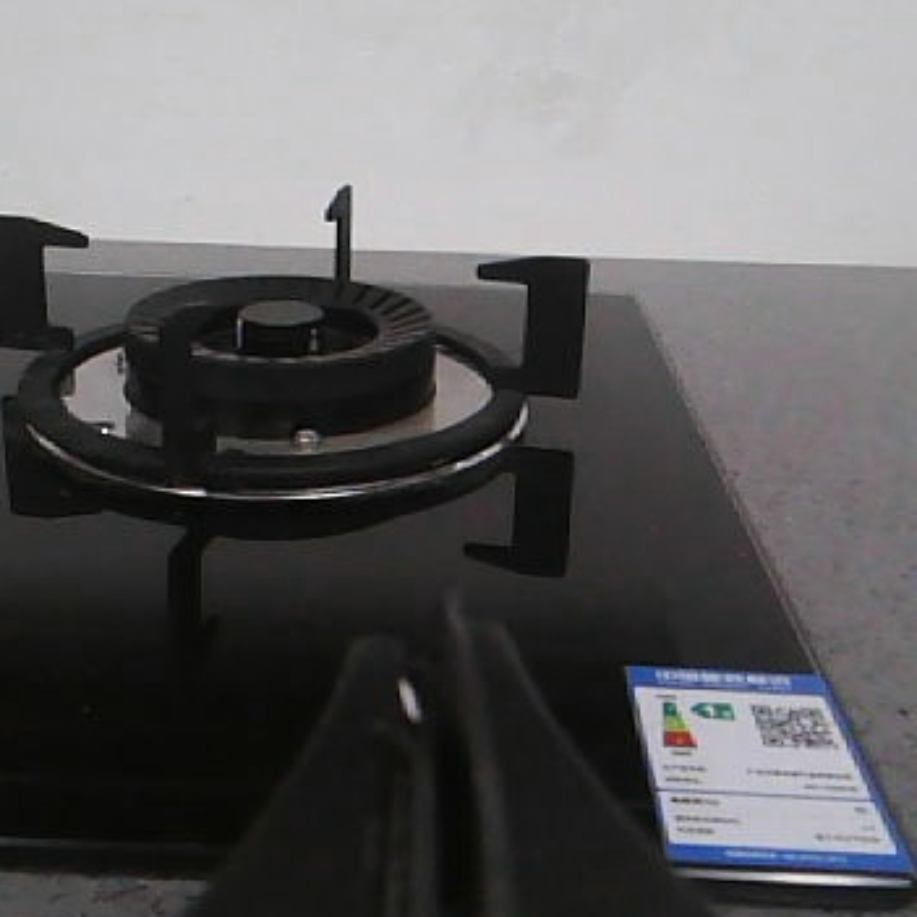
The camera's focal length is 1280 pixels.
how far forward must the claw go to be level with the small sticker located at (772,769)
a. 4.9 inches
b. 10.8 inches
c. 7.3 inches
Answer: a
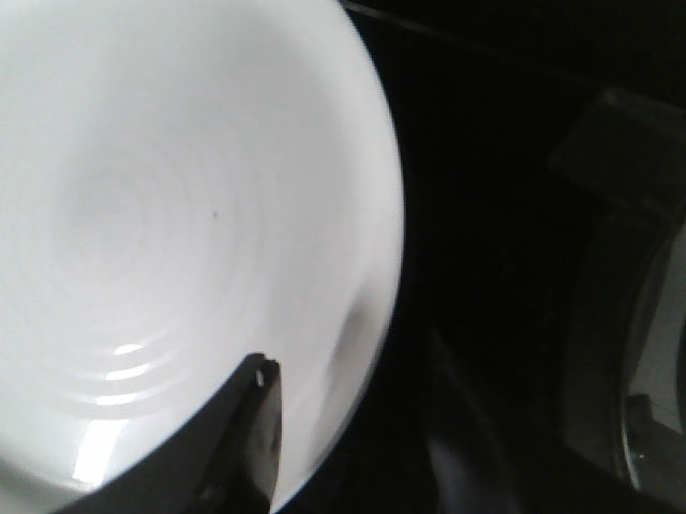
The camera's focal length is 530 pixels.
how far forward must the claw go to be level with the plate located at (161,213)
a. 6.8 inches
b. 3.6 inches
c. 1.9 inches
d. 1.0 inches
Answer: c
